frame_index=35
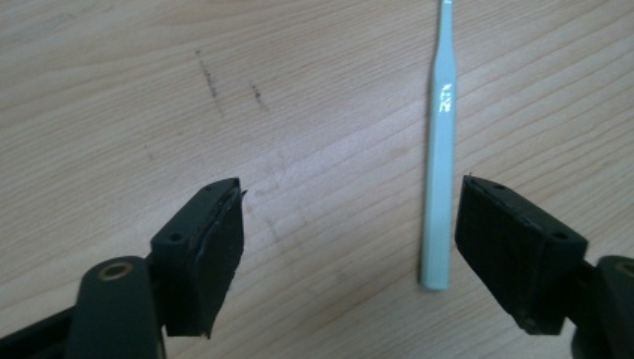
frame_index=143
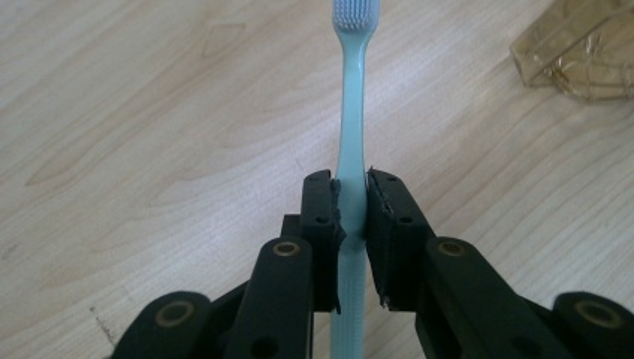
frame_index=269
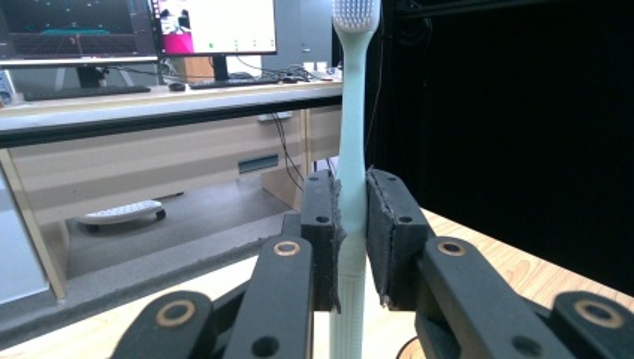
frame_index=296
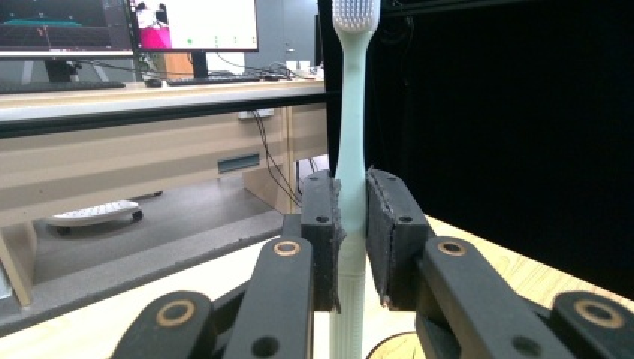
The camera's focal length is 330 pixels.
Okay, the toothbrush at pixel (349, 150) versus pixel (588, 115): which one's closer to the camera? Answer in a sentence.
The toothbrush at pixel (349, 150) is nearer the lens.
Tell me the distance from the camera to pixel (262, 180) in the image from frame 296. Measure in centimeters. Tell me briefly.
Close to 199.1 cm.
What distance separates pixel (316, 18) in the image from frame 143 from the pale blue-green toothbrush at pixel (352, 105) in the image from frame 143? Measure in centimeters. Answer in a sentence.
That's roughly 12.5 cm.
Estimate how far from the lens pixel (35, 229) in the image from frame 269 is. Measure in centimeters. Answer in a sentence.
The camera is 119.9 cm from pixel (35, 229) in the image from frame 269.
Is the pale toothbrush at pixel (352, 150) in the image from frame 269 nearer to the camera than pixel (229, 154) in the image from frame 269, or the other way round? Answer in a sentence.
That's the pale toothbrush at pixel (352, 150) in the image from frame 269.
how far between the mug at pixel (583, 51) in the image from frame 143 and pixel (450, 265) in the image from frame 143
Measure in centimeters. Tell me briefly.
roughly 15.6 cm
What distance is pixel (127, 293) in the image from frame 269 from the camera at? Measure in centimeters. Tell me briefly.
Estimated at 132.7 cm.
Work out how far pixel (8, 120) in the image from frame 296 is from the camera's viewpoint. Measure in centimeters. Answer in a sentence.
I'd estimate 83.7 cm.
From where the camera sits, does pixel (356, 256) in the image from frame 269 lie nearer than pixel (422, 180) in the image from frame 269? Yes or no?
yes
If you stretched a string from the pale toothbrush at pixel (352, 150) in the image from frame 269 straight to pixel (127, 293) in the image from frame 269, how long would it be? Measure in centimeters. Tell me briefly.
Looks like 153.9 cm.
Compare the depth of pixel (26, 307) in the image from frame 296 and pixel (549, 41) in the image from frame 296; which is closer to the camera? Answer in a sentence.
It looks like pixel (549, 41) in the image from frame 296 is nearer.
